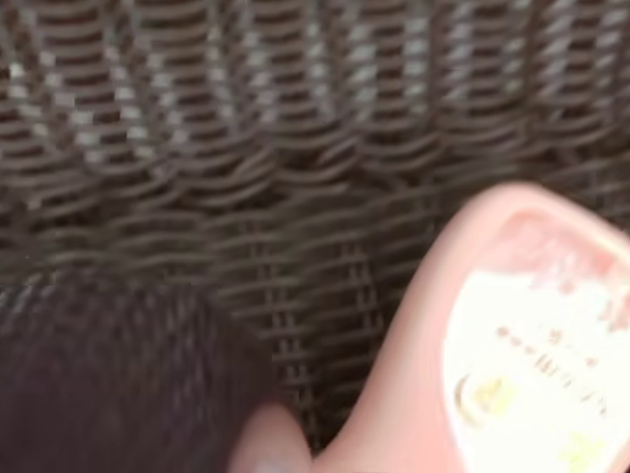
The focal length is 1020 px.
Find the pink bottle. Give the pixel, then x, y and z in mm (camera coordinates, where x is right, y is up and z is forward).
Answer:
[526, 379], at (39, -26, 191)

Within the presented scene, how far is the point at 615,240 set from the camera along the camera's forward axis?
20.3 cm

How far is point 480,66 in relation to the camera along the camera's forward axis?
251mm

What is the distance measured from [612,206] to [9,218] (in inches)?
5.82

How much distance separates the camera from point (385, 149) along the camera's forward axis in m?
0.258

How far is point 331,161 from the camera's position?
0.844ft

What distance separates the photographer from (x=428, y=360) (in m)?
0.192

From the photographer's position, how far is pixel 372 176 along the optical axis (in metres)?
0.256

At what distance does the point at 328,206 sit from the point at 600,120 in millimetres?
72

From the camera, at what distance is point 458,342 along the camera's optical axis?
0.633 ft

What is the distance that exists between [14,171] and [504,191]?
4.68 inches

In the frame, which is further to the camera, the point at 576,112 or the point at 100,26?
the point at 576,112

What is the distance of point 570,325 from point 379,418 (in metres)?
0.040

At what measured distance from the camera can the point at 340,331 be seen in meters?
0.242

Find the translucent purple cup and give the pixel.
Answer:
(38, 429)

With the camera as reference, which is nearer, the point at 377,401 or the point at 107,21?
the point at 377,401

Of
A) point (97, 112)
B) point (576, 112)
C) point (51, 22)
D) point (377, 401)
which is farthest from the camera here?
point (576, 112)

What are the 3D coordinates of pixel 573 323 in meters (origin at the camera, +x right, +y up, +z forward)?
(0.048, -0.016, 0.196)

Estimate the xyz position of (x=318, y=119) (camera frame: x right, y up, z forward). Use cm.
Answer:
(0.1, 2.9, 25.4)
